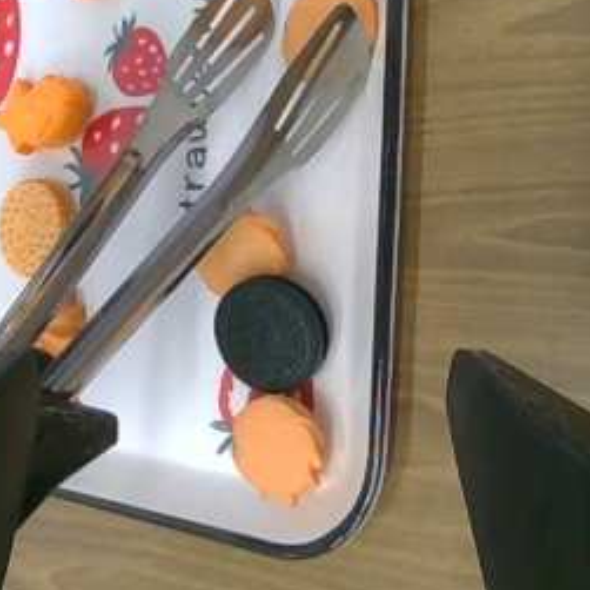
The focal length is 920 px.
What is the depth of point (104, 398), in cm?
42.7
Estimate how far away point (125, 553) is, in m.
0.419
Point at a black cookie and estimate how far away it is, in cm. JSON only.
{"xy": [271, 323], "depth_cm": 34.9}
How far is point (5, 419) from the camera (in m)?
0.133
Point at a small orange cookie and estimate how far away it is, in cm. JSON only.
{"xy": [36, 210], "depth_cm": 44.6}
